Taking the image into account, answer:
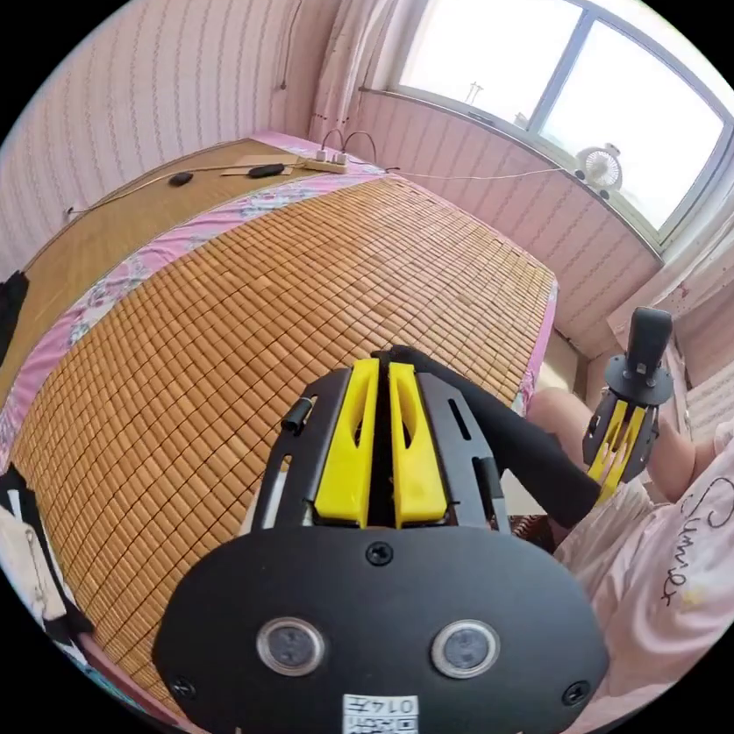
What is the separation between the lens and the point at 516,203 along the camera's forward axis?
1.063m

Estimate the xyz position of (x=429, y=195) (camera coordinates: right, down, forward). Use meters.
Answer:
(0.264, -0.762, 0.921)

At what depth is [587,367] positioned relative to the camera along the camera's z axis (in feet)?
4.359

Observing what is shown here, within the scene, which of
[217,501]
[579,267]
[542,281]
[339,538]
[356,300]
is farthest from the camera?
[579,267]

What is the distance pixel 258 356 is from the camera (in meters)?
0.454

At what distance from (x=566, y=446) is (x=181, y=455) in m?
0.735

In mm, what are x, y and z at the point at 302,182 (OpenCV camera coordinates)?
(-275, -735, 818)

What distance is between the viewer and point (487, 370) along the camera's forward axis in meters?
0.525

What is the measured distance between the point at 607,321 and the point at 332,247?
5.395 ft

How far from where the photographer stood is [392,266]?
0.634 meters

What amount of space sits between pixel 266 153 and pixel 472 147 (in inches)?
45.30

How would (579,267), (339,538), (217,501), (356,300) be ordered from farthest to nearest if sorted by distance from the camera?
(579,267)
(356,300)
(217,501)
(339,538)

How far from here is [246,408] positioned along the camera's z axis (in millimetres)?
406

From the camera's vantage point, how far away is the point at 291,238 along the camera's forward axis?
0.632 metres

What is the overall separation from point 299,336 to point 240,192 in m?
0.735

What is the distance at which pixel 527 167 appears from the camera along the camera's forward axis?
87.8 cm

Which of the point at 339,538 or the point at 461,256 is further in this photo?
the point at 461,256

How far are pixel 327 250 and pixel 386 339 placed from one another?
1.045 ft

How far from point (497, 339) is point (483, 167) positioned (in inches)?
47.80

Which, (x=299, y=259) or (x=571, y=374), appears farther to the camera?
(x=571, y=374)

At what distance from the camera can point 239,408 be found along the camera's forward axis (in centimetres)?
40.3

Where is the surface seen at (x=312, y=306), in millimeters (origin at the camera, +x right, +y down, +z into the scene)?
(-120, -131, 527)

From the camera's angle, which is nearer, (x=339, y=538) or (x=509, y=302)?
(x=339, y=538)
